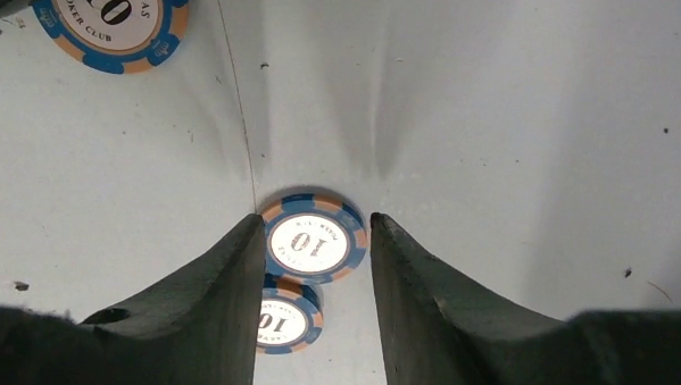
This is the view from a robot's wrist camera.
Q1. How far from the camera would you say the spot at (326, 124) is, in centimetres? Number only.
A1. 14.4

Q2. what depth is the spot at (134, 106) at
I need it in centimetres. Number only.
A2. 13.9

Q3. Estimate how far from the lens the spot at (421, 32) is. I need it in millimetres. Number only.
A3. 128

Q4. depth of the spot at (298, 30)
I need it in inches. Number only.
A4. 5.0

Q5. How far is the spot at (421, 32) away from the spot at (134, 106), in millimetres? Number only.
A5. 84

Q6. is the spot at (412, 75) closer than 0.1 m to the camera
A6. no

